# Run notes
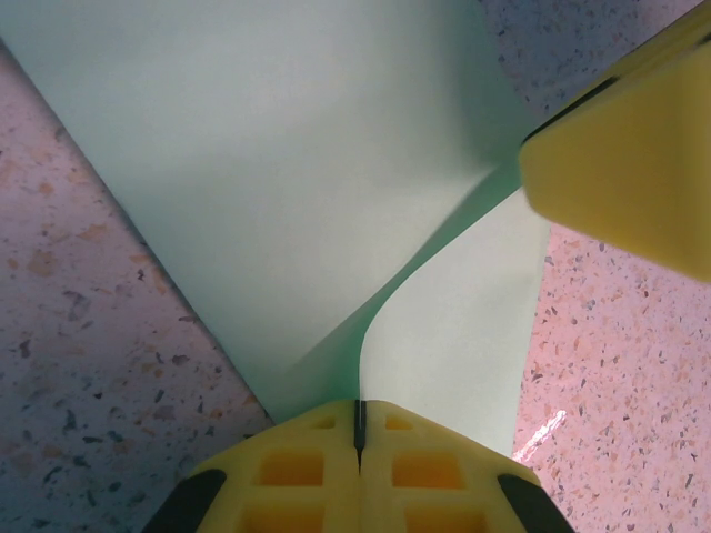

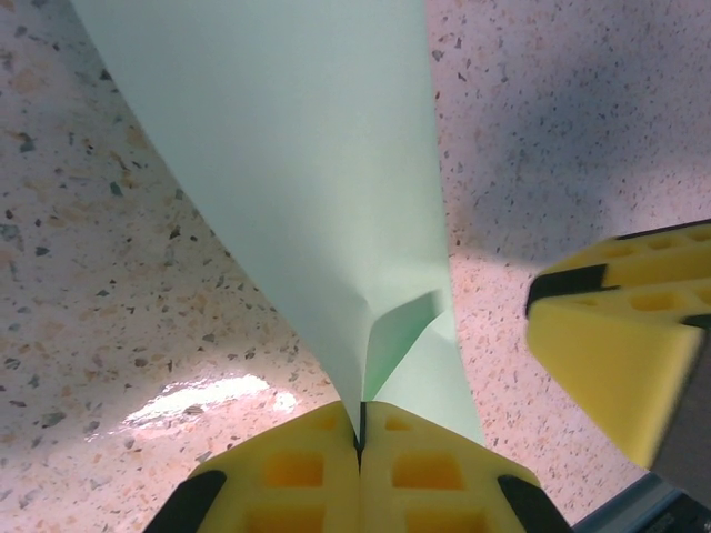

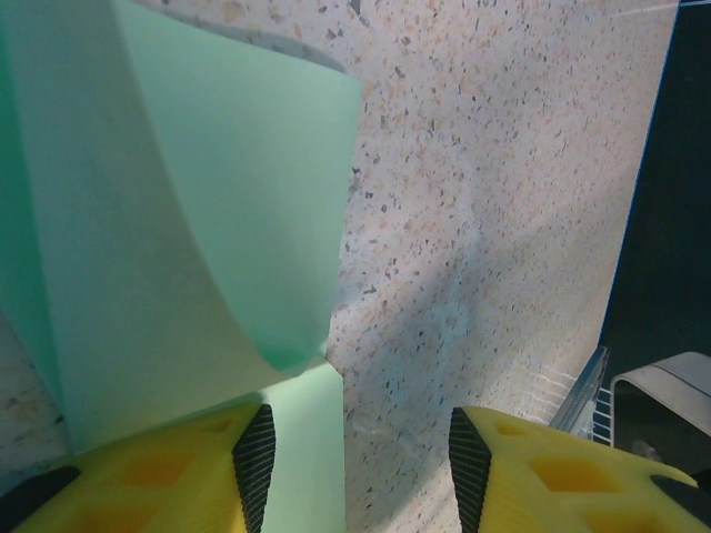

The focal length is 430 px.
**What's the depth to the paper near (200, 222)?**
It's about 2.9 in away.

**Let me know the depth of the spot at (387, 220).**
4.6 in, roughly.

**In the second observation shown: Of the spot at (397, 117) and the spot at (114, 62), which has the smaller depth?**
The spot at (114, 62) is closest.

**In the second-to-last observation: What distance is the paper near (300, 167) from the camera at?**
The camera is 4.1 in from the paper near (300, 167).

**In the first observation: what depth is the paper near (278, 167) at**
Depth: 3.5 in.

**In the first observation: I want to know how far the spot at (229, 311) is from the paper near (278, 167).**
Around 1.2 in, point to point.

